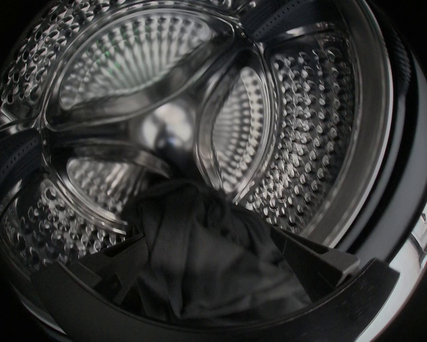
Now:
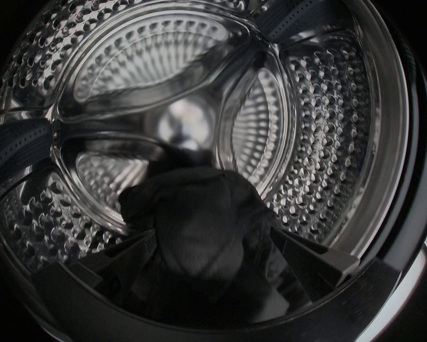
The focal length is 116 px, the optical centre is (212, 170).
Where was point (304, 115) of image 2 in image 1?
[286, 114]
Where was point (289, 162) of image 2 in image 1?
[270, 158]
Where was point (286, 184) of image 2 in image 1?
[267, 179]
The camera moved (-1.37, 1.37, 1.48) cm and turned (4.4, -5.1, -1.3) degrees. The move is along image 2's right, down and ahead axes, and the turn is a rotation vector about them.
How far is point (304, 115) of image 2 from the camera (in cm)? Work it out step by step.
Same point in image 1: (286, 114)
Lens distortion: too large to triangulate
Estimated depth ≈ 20.7 cm
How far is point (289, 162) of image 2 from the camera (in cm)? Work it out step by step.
Same point in image 1: (270, 158)
Lens distortion: too large to triangulate
Estimated depth ≈ 26.0 cm
